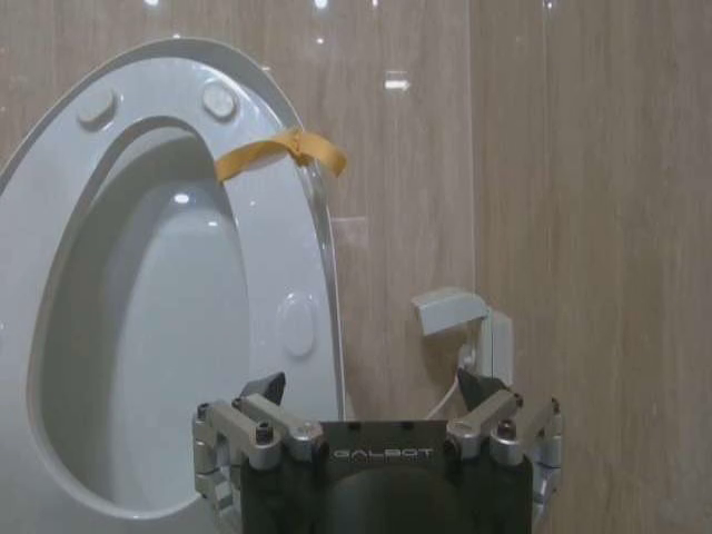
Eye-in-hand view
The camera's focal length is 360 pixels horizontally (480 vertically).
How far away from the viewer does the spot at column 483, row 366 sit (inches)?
Approximately 22.1in.

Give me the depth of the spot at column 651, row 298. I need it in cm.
About 31.2cm.

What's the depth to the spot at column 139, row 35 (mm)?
Approximately 651mm.

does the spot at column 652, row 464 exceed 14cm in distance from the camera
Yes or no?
yes

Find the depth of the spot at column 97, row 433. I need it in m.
Depth: 0.365m.

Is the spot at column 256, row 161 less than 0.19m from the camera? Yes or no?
no

